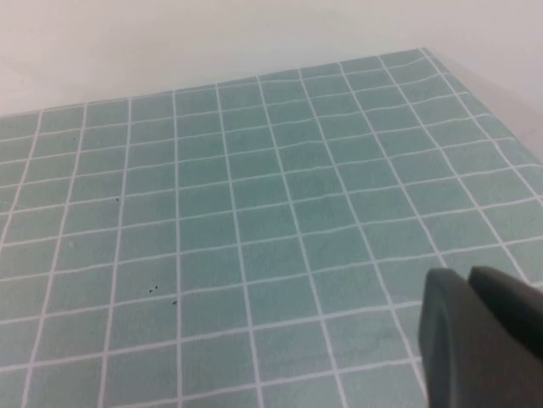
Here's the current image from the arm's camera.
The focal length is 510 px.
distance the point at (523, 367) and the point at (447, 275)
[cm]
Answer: 3.7 cm
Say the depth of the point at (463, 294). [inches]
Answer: 3.9 in
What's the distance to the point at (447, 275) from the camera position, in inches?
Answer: 4.3 in
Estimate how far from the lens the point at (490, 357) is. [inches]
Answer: 3.0 in
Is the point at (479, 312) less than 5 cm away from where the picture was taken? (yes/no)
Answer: no
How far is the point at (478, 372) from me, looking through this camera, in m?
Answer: 0.071 m
